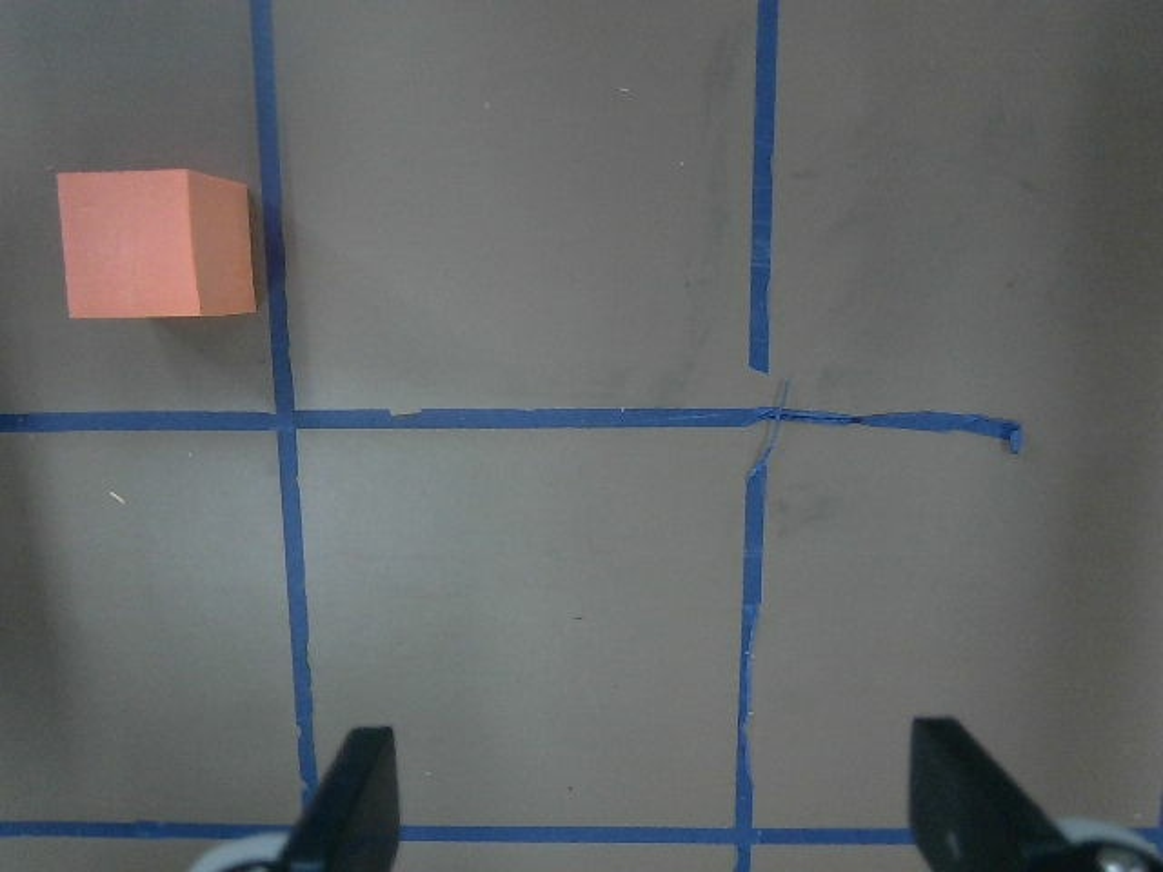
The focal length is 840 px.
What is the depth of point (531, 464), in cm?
44.6
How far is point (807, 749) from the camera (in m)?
0.472
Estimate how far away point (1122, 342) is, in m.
0.429
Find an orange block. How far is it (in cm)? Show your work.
Position in the image: (155, 242)
Opposite edges: (155, 169), (159, 316)
Size in pixels = √((159 - 155)² + (316 - 169)²) = 147 px
Real size ≈ 6.3 cm
Depth = focal length · real size / size in pixels = 840 · 6.3 / 147 = 36.0 cm
